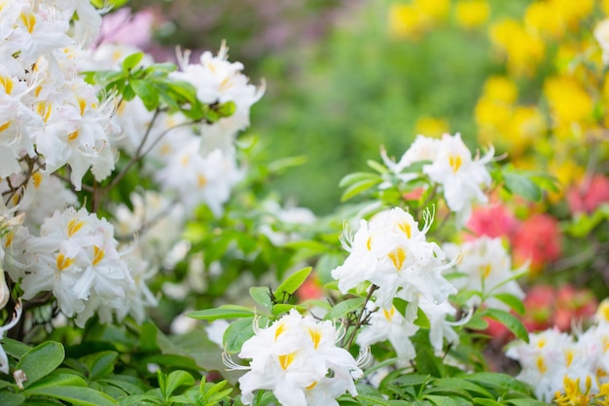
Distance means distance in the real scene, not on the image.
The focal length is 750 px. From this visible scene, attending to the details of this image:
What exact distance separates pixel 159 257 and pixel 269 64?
3.00 m

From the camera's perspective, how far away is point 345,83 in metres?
4.76

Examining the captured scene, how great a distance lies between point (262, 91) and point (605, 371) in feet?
2.59

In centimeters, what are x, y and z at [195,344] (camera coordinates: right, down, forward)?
(-20, 26, 139)

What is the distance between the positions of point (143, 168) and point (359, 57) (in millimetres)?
3213

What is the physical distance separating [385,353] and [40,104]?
715mm

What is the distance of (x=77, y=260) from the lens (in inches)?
43.6

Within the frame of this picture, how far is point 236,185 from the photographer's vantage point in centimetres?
216

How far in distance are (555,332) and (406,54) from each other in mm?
3664

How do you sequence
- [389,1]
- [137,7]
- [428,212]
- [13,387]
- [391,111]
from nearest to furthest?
[13,387], [428,212], [137,7], [391,111], [389,1]

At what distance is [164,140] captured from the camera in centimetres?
178

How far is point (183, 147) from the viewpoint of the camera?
1.87 m

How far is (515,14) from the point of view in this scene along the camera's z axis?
456 centimetres

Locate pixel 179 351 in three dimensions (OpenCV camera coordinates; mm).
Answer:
(-217, 259, 1303)

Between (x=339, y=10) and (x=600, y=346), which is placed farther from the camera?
(x=339, y=10)

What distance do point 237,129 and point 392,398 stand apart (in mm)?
574

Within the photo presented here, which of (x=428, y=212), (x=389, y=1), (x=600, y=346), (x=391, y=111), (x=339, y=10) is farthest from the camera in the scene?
(x=339, y=10)

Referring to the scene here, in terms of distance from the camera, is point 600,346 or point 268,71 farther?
point 268,71

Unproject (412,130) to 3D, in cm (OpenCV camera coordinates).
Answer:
(60, -40, 416)

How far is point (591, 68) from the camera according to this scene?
205 cm

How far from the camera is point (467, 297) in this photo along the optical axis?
1280 millimetres

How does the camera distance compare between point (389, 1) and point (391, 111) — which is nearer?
point (391, 111)

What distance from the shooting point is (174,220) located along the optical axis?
2.16 metres
